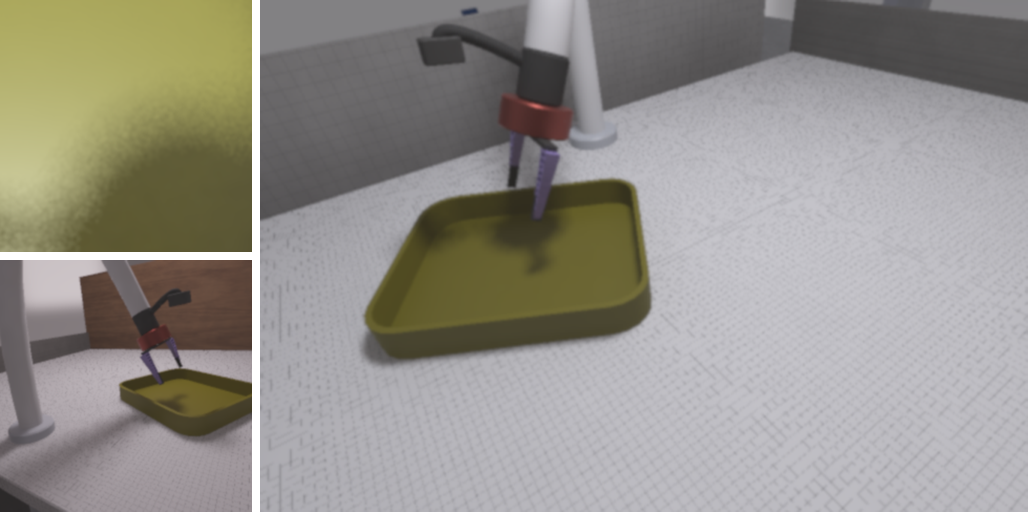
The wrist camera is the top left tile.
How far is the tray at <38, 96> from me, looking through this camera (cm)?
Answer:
around 22.4 centimeters
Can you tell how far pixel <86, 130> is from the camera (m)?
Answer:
around 0.224 meters
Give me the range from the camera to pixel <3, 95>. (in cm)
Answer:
around 22.4 centimeters
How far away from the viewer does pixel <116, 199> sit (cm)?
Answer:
around 22.2 centimeters
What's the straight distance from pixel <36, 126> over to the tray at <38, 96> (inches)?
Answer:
around 0.4 inches
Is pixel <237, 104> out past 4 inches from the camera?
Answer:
yes
